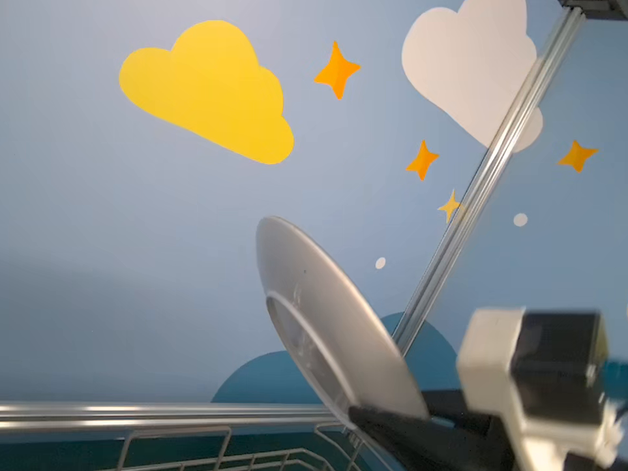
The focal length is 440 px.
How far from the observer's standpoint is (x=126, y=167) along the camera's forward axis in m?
0.55

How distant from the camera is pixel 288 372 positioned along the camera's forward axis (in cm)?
85.7

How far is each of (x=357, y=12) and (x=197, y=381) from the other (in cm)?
58.9

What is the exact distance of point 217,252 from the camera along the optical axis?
26.27 inches

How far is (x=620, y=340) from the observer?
72.5 centimetres

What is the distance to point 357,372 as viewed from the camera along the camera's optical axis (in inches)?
9.30

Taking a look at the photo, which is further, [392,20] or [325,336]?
[392,20]

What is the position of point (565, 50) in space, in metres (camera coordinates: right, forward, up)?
(0.467, 0.905, 0.311)

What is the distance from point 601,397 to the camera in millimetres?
138

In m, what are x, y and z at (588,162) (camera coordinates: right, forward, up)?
(0.483, 0.829, 0.112)

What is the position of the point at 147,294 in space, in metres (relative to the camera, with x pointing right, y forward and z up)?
(-0.246, 0.626, -0.084)

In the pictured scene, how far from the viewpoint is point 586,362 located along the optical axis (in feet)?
0.46

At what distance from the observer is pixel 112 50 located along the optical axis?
503 millimetres

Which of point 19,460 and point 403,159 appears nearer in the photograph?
point 19,460

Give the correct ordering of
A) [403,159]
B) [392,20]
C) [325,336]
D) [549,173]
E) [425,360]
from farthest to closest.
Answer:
[425,360]
[549,173]
[403,159]
[392,20]
[325,336]

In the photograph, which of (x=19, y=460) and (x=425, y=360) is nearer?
(x=19, y=460)

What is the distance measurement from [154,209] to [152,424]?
31.4cm

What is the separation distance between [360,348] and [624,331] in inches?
27.31

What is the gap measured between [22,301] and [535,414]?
0.59 meters

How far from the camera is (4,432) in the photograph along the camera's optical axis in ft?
1.70

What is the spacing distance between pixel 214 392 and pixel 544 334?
0.71 m

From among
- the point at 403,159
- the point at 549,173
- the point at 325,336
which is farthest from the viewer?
the point at 549,173

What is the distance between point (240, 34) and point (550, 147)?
62.1cm
